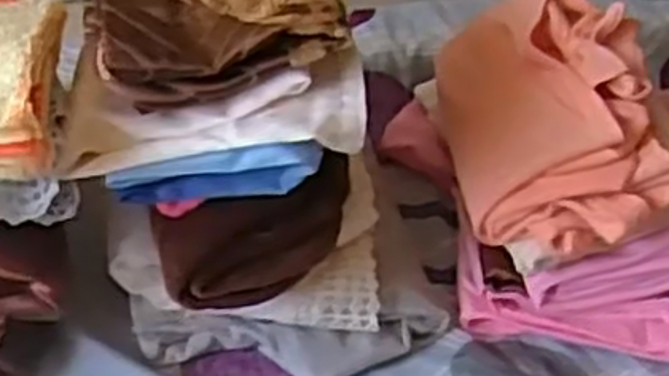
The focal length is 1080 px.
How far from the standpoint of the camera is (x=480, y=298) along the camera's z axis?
724mm

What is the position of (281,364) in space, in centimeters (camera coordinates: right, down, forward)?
(-3.4, 11.4, 69.9)

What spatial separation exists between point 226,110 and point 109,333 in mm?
193

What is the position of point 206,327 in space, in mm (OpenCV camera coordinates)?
(-84, 91, 707)

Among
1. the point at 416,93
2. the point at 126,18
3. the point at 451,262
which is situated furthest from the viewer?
the point at 416,93

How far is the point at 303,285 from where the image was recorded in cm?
69.3

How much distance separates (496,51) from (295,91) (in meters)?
0.219

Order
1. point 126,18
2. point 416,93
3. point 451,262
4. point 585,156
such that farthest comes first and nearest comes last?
point 416,93 → point 451,262 → point 585,156 → point 126,18

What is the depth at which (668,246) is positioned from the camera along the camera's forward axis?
68.5 cm

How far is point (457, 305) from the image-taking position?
74.0 centimetres

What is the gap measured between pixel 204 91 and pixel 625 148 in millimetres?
264

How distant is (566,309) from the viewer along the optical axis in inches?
28.37

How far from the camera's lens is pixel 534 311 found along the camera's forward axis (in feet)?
2.333

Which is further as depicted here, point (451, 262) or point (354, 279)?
point (451, 262)

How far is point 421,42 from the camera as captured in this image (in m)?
0.911

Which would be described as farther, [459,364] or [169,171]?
[459,364]

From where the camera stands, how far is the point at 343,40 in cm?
58.9

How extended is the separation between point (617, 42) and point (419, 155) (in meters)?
0.175

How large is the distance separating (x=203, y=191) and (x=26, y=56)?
0.123m

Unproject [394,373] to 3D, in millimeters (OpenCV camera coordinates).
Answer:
(39, 120, 698)

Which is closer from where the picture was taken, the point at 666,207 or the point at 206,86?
the point at 206,86

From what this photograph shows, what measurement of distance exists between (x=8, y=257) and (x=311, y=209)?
0.580 ft

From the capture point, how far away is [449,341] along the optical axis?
71.5cm
